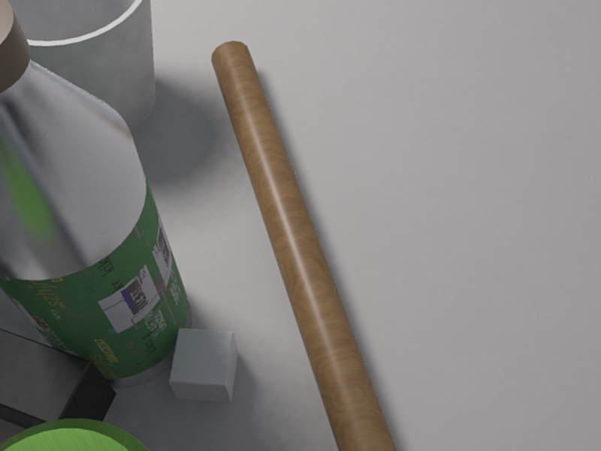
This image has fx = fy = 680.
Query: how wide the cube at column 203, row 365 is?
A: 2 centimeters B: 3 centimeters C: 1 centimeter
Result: B
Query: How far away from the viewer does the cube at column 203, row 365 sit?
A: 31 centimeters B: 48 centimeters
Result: A
